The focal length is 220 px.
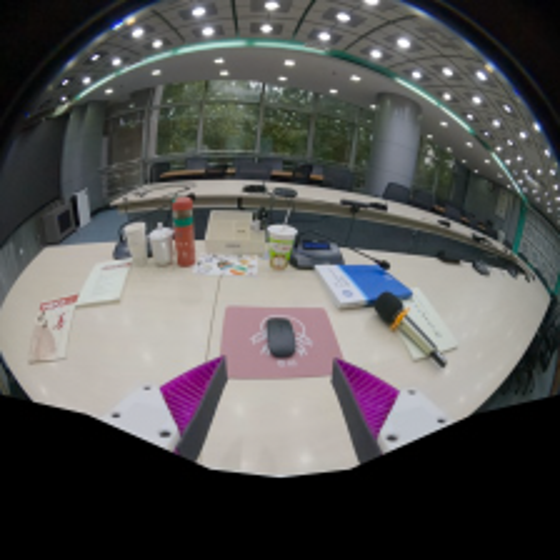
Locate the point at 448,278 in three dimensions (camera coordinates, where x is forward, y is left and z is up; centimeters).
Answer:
(85.0, -84.2, 0.3)

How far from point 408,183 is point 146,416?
4.701 metres

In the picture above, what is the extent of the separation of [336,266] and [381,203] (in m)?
1.571

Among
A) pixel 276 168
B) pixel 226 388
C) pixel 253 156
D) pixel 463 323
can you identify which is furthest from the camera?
pixel 253 156

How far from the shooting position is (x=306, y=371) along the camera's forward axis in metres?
0.406

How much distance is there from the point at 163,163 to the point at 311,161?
3.654 meters

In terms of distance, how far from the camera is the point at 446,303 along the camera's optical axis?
66.2cm

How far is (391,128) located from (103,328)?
4716 mm

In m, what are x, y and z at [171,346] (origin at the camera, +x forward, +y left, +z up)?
(0.414, 0.235, -0.144)

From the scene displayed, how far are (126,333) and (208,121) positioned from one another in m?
5.373

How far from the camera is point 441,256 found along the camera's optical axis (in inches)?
40.79

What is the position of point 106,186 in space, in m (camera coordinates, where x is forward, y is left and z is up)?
(3.772, 4.433, 2.369)

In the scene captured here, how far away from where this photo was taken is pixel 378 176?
3.650 meters

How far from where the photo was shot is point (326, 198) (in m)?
1.937

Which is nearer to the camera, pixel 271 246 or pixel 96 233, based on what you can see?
pixel 271 246

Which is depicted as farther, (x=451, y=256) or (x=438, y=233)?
(x=438, y=233)

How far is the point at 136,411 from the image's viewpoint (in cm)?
7.1

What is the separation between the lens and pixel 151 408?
7.6 cm

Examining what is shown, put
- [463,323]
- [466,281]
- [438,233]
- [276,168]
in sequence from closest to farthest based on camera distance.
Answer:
[463,323] < [466,281] < [438,233] < [276,168]

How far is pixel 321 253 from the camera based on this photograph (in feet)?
2.585

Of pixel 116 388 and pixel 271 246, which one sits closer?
pixel 116 388

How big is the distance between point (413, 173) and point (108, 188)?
705.7 cm

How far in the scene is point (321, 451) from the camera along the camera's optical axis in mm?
264
